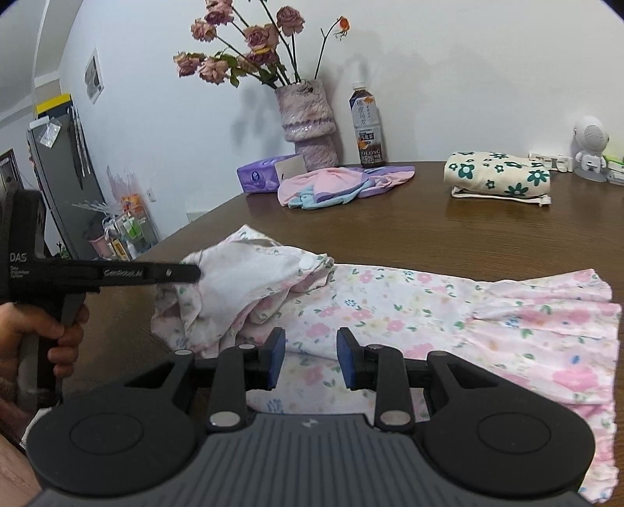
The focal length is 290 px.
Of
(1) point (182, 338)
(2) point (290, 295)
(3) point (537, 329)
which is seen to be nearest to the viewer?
(3) point (537, 329)

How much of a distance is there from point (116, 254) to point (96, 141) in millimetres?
992

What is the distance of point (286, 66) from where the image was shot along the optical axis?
63.4 centimetres

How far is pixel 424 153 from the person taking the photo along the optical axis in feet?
2.106

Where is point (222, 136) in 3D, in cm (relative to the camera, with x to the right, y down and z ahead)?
(-33.9, -47.6, 98.8)

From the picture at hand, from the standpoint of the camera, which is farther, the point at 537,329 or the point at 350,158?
the point at 350,158

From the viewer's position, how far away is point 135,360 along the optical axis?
0.244m

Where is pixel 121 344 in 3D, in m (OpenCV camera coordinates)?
(-0.219, 0.094, 0.273)

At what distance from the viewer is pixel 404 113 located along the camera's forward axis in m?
0.614

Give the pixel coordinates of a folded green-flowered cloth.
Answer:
(499,175)

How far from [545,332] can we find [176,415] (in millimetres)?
194

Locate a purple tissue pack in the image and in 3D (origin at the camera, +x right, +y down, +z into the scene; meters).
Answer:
[265,175], at (-0.104, -0.195, 0.625)

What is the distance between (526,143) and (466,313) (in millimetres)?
559

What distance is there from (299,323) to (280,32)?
0.638m

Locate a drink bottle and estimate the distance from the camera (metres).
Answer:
(366, 129), 0.620 metres

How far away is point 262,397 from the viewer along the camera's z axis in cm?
17.6

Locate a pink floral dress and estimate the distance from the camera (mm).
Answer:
(429, 307), 202 mm

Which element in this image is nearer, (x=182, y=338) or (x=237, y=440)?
(x=237, y=440)

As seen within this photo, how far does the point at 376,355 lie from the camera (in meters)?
0.097

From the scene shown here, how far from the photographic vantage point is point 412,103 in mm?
589

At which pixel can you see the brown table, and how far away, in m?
[448,233], 0.317 m

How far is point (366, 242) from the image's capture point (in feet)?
1.129
